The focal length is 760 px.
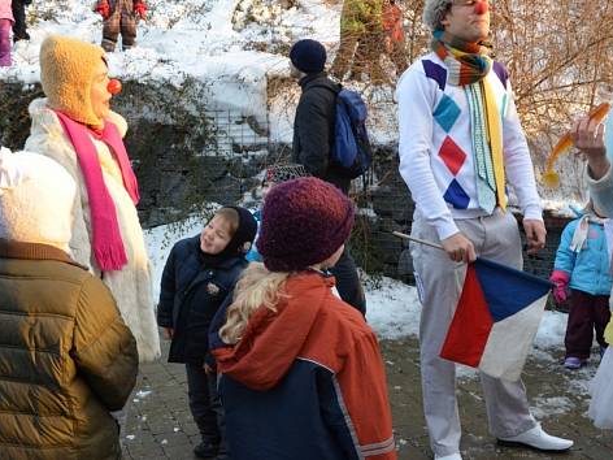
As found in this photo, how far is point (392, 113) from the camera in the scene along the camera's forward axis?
7.74 metres

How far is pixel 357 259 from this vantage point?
7.42 m

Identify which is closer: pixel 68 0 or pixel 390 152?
pixel 390 152

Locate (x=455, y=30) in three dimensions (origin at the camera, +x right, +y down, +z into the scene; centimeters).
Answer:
(70, -94, 354)

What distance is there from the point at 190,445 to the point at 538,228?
218 centimetres

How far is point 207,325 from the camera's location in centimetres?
366

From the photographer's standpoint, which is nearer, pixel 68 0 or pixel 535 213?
pixel 535 213

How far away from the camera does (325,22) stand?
28.3 feet

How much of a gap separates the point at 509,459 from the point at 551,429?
0.54m

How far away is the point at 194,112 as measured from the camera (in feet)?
28.8

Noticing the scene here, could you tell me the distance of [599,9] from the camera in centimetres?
713

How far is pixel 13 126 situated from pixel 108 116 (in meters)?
5.44

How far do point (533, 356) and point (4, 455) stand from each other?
161 inches

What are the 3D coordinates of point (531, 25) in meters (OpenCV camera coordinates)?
(2.15, -1.95, 7.18)

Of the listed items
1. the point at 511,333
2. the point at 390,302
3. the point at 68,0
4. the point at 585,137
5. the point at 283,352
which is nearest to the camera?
the point at 283,352

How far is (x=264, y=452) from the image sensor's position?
2.33 m

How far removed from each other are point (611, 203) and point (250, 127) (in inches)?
234

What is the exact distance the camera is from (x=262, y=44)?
32.8ft

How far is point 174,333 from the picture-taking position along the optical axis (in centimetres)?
375

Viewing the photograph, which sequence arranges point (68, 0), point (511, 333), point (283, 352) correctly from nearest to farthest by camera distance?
point (283, 352), point (511, 333), point (68, 0)

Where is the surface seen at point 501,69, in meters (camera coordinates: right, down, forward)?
(0.99, -0.82, 3.82)

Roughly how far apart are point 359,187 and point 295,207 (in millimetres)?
5296

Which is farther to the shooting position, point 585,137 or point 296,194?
point 585,137
